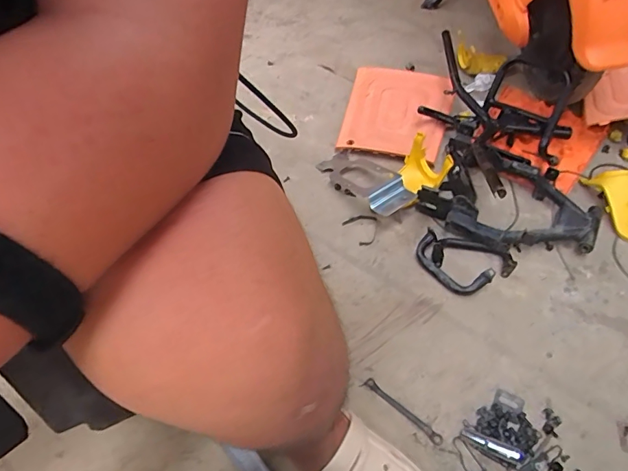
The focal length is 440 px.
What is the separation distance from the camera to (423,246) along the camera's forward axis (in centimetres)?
81.3

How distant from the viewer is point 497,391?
68.3 centimetres

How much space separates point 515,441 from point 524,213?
46.1cm

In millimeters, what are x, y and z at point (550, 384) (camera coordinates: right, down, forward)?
(368, 231, 663)

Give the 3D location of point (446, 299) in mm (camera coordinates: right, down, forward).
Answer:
(238, 114, 771)

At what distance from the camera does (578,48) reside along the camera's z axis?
2.700ft

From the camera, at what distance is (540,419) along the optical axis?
643 millimetres

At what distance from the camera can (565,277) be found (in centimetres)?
78.7

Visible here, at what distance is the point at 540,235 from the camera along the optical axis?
0.799m

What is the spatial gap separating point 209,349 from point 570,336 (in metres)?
0.712

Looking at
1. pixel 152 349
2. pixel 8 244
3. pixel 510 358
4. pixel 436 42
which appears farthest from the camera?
pixel 436 42

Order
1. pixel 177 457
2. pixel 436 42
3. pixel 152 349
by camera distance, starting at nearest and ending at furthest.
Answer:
pixel 152 349 → pixel 177 457 → pixel 436 42

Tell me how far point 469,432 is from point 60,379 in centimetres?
57.1

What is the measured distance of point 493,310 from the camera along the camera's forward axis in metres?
0.739

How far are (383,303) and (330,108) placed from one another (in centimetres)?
57.1

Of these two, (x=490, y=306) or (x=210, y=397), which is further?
(x=490, y=306)

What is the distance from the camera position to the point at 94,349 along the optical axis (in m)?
0.195

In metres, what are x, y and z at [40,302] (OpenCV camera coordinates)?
(-0.093, 0.023, 0.155)

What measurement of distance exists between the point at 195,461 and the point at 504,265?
60.6cm

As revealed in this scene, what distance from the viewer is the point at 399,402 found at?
67.5cm

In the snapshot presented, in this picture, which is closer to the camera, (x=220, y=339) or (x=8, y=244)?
(x=8, y=244)

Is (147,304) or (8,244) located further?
(147,304)

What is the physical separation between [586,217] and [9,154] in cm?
91.2
